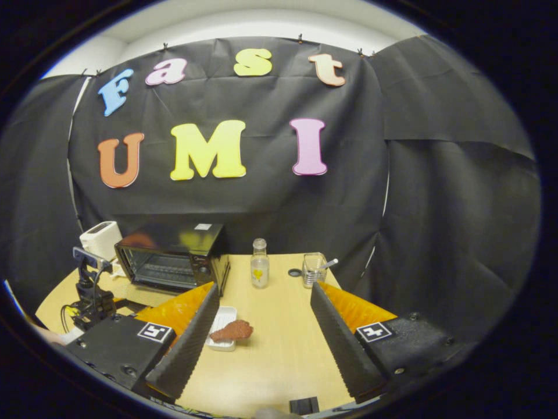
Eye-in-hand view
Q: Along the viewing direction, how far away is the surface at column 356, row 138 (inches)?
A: 31.2 in
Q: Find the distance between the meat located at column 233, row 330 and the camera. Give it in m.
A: 0.311 m
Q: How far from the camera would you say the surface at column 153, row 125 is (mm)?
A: 656 mm
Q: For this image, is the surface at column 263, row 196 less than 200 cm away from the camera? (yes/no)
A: yes
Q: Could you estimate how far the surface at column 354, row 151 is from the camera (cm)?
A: 81.0 cm
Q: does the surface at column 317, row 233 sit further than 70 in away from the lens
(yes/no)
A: no
